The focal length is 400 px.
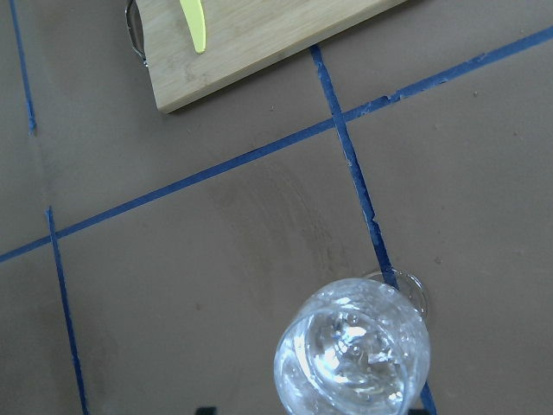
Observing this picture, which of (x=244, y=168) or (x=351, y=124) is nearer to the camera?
(x=351, y=124)

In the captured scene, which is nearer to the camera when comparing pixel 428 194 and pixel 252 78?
pixel 428 194

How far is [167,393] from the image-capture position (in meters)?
0.446

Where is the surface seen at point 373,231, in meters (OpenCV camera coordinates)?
(0.090, 0.023, 0.374)

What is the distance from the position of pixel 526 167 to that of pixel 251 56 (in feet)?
0.910

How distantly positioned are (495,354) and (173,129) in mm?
394

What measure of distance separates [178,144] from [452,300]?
1.073 feet

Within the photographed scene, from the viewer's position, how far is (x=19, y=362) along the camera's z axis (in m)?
0.535

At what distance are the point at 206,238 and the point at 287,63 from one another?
20.5cm

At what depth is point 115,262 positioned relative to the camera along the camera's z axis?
485 millimetres

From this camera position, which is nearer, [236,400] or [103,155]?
[236,400]

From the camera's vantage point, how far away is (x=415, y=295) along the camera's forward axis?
0.357m

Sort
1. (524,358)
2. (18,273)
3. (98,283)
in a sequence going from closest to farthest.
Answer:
(524,358) → (98,283) → (18,273)

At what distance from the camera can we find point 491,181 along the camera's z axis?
34.1 centimetres

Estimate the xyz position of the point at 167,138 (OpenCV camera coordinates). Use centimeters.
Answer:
(-12.9, -7.9, 46.8)

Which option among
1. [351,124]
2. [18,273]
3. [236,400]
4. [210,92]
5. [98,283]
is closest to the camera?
[351,124]

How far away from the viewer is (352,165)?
386 millimetres

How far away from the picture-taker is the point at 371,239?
1.229 ft

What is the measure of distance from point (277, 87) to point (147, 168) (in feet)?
0.601

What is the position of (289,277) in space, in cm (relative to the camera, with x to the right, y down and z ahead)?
(1.2, 7.2, 40.3)

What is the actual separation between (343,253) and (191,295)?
0.582ft

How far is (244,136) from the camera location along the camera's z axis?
16.95 inches

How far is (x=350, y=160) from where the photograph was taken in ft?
1.269
